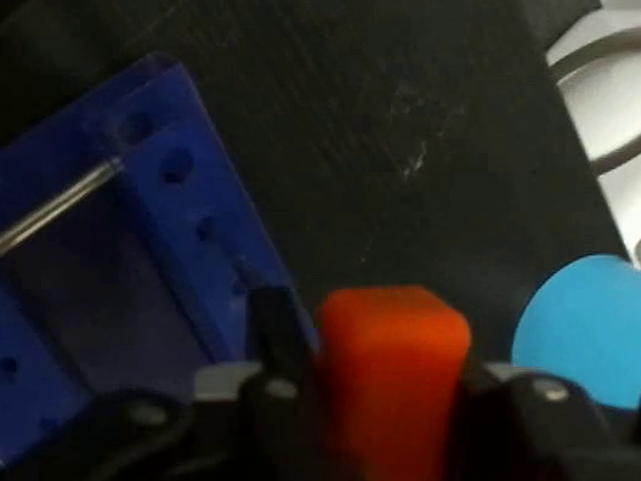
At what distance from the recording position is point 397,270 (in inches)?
12.59

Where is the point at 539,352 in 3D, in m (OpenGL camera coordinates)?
(0.081, -0.043, -0.351)

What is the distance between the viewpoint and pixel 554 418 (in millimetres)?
121

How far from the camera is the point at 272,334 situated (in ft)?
0.469

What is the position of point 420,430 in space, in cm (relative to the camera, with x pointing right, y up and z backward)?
(1.5, -3.0, -14.0)

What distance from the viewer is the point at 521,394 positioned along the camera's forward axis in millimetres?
127

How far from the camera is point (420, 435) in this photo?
14.1 centimetres

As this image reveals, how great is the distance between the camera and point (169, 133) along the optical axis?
21.5 cm

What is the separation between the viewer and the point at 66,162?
229 mm

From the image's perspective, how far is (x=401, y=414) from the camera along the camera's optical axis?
138mm

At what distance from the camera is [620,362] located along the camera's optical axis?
33.2 centimetres

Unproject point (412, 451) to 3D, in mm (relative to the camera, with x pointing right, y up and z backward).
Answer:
(14, -33, -141)
